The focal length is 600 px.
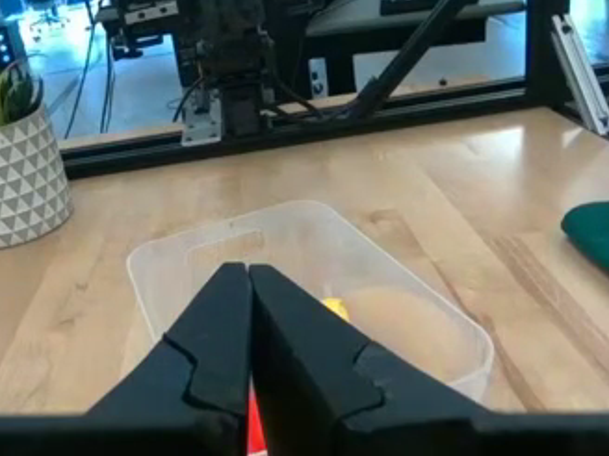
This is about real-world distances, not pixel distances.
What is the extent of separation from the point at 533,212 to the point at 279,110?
33.5 centimetres

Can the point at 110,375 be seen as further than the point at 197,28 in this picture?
No

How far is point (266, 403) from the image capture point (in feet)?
0.30

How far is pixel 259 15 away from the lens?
0.52m

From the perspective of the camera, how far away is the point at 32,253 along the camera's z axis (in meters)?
0.55

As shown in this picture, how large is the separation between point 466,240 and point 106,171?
42.9cm

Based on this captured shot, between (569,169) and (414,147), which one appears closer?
(569,169)

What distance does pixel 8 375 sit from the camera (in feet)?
1.30

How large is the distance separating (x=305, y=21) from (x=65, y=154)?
51.5 centimetres

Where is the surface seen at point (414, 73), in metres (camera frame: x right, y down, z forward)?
(0.164, -0.237, 0.945)

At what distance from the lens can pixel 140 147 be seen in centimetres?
75.0

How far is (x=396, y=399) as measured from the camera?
0.06m

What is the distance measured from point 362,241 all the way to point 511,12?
71.4 cm

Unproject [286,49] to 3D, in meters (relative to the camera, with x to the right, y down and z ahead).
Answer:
(-0.032, -0.305, 1.018)

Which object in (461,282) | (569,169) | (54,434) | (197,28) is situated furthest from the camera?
(569,169)

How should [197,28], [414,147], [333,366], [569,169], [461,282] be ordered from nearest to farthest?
[333,366], [461,282], [197,28], [569,169], [414,147]

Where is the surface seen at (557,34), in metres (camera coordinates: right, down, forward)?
(0.272, -0.214, 0.700)

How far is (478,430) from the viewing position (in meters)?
0.04

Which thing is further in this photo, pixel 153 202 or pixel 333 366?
pixel 153 202

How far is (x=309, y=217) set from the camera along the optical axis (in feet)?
1.36

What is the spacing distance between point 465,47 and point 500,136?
0.41 metres

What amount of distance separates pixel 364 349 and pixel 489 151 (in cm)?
60.6

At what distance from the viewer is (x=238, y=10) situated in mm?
500
